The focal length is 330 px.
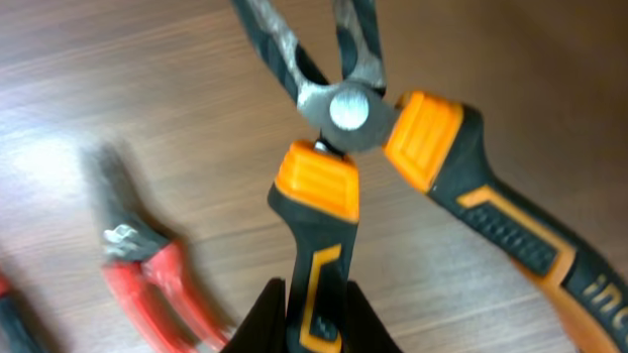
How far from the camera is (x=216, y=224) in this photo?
235 millimetres

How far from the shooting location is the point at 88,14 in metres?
0.199

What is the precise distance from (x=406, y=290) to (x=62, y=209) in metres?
0.260

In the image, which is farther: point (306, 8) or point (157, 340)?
point (157, 340)

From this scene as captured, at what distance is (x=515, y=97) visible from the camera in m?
0.223

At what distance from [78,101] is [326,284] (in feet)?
0.720

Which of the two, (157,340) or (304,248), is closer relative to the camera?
(304,248)

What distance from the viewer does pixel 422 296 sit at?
0.258 metres

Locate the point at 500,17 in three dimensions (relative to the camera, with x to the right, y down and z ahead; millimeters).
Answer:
(121, -103, 210)

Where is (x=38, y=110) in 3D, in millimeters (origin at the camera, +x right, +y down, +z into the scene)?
(-180, -43, 212)

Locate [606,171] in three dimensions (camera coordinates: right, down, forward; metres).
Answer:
(0.216, -0.003, 0.240)

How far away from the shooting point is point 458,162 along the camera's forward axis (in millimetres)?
68

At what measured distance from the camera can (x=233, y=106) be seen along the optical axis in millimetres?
216

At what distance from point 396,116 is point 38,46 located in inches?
9.50

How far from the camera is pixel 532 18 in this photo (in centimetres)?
21.1

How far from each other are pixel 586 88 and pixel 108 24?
0.319 meters

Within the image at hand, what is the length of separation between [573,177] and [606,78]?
0.071m

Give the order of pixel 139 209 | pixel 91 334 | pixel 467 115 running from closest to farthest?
pixel 467 115
pixel 139 209
pixel 91 334

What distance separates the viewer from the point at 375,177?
231 mm

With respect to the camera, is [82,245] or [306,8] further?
[82,245]

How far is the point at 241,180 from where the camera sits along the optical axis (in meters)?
0.228

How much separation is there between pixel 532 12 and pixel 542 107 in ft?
0.207

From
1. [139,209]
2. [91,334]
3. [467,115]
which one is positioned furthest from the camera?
[91,334]
